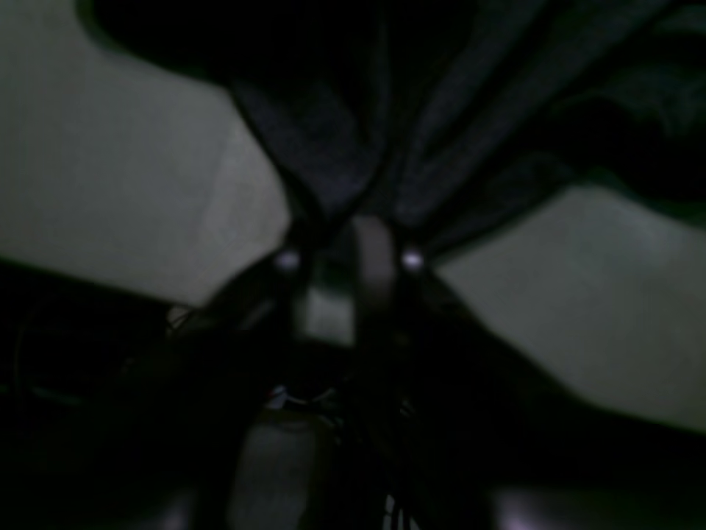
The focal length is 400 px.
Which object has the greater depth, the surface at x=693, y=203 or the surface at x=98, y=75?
In this photo, of the surface at x=693, y=203 and the surface at x=98, y=75, the more distant one is the surface at x=693, y=203.

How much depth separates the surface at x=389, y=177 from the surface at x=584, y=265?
Relative to the surface at x=389, y=177, the surface at x=584, y=265 is further back by 3.1 centimetres.

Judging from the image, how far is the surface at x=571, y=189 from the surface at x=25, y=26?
The 3D distance between the surface at x=571, y=189 and the surface at x=25, y=26 comes to 22.0 centimetres.

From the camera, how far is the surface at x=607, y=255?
The depth of the surface at x=607, y=255 is 17.3 centimetres.

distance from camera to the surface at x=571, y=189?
The surface at x=571, y=189 lies at roughly 16.7 centimetres from the camera.

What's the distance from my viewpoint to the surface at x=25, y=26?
The surface at x=25, y=26 has a depth from the camera of 14.2 centimetres.

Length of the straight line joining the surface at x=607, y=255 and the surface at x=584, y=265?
The 3D distance between the surface at x=607, y=255 and the surface at x=584, y=265 comes to 1.2 centimetres.

